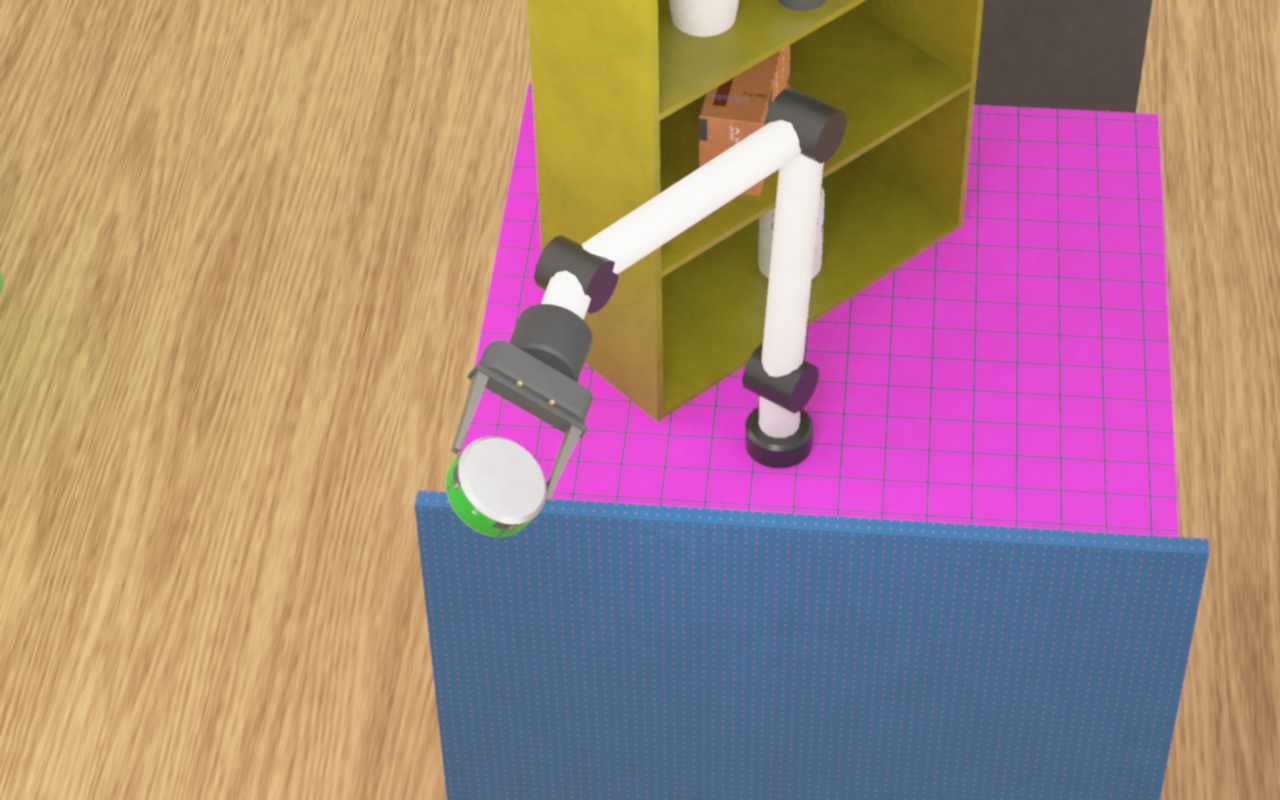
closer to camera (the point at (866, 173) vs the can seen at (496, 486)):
the can seen at (496, 486)
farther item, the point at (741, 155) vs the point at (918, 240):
the point at (918, 240)
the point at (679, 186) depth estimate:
2.63 m
